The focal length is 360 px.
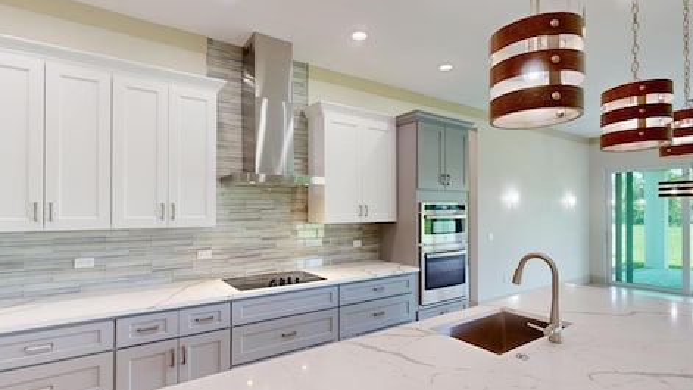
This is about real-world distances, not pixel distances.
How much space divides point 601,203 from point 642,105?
21.2 feet

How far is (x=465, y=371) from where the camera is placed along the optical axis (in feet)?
4.08

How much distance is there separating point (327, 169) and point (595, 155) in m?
6.13

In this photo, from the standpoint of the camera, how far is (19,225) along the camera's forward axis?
1.98 m

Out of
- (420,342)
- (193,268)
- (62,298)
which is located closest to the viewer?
(420,342)

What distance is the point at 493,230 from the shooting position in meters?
5.06

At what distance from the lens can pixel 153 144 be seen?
7.92 feet

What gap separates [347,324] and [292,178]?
1239mm

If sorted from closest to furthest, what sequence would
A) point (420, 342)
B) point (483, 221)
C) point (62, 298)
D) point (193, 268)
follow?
point (420, 342)
point (62, 298)
point (193, 268)
point (483, 221)

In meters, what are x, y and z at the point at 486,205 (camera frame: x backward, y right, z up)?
(-4.98, 1.90, -0.15)

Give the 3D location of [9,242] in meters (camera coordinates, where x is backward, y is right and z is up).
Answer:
(-2.15, -2.03, -0.29)

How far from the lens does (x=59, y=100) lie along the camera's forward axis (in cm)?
212

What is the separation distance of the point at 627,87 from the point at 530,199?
15.0 feet

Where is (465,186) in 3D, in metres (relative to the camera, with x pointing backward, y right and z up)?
(-3.85, 1.25, 0.09)

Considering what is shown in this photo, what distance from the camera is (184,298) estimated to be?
2.24 m

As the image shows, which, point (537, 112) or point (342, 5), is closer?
point (537, 112)

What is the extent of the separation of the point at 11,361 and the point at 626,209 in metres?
8.34

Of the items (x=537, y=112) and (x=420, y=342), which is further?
(x=420, y=342)

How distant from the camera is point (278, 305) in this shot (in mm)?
2530

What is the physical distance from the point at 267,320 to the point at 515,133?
15.1 ft

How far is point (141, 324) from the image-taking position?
206 centimetres

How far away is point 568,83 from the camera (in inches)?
41.7

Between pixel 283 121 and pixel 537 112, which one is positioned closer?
pixel 537 112
